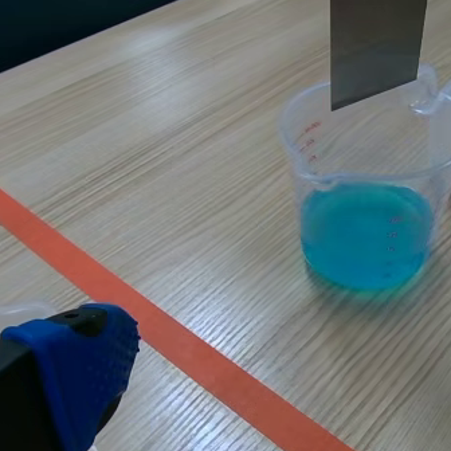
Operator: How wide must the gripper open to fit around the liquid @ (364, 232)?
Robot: 0.067 metres or so.
